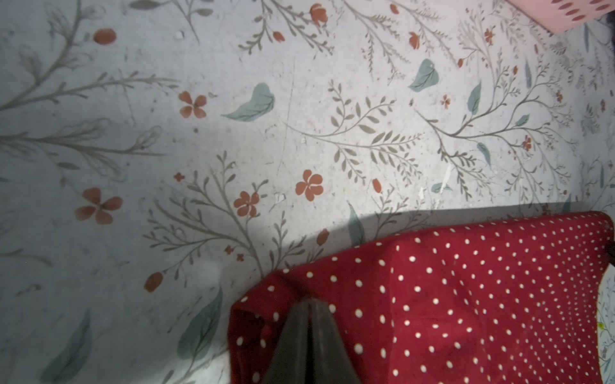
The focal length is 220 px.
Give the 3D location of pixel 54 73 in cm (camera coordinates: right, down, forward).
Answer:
(-9.5, -4.2, 8.1)

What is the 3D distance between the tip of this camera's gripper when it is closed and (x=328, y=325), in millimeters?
20

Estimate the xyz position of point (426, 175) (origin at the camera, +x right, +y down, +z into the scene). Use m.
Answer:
(0.088, -0.011, 0.159)

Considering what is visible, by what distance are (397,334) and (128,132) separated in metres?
0.161

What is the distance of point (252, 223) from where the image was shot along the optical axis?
0.109 m

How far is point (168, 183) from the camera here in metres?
0.095

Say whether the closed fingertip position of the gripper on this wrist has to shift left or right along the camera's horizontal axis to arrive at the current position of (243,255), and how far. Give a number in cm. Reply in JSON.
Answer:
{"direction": "left", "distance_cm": 3.1}

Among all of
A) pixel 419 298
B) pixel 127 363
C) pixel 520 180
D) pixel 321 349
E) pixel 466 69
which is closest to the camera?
pixel 321 349

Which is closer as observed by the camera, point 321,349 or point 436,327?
point 321,349

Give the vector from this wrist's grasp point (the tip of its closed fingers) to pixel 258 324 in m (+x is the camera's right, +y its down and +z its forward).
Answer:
(-0.022, 0.007, 0.004)

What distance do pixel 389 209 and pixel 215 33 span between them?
0.135 meters

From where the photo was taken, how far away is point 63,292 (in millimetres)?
81

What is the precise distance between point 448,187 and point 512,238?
0.060 meters

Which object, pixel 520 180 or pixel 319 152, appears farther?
pixel 520 180

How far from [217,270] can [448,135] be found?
0.603ft

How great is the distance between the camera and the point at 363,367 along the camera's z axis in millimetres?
96

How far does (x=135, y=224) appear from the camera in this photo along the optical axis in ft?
0.296

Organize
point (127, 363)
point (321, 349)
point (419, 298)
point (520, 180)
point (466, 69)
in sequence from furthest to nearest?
1. point (520, 180)
2. point (466, 69)
3. point (419, 298)
4. point (127, 363)
5. point (321, 349)

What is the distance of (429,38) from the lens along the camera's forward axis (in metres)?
0.161

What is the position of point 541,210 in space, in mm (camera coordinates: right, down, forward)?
(245, 18, 225)

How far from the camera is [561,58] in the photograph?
24.6 centimetres

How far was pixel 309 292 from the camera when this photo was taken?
98mm

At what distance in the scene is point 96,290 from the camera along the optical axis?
0.085 metres

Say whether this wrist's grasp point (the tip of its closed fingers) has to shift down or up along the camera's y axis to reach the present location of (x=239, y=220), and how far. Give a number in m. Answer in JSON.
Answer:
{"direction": "up", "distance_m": 0.037}

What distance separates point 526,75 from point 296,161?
263 mm
